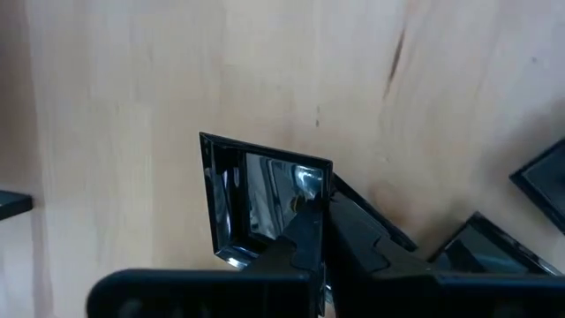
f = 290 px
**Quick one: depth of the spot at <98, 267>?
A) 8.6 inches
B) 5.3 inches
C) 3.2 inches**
A

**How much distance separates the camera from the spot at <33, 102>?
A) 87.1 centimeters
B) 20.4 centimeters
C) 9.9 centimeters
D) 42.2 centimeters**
B

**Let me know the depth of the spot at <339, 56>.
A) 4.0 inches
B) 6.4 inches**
B

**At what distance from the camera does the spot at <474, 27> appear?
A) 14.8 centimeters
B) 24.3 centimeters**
A

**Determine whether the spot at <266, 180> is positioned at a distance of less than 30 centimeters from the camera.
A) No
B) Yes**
B

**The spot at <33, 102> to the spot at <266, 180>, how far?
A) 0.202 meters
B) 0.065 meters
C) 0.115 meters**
A

